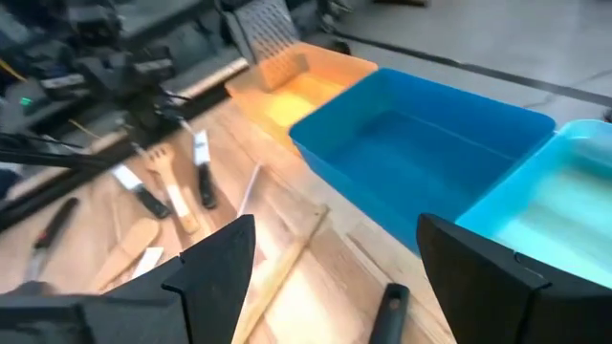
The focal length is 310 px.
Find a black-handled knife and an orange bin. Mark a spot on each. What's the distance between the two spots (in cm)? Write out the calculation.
Black-handled knife: at (387, 329), depth ≈ 25.7 cm
Orange bin: at (281, 90), depth ≈ 67.1 cm
Gap across the image ≈ 33.4 cm
Depth gap = 67.1 - 25.7 = 41.4 cm
Distance = sqrt(gap across the image^2 + depth gap^2) = sqrt(33.4^2 + 41.4^2) = 53.2 cm
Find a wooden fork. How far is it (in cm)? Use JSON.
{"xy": [160, 156], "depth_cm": 61.4}
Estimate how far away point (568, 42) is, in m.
1.790
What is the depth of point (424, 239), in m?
0.101
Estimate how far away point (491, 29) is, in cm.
215.0
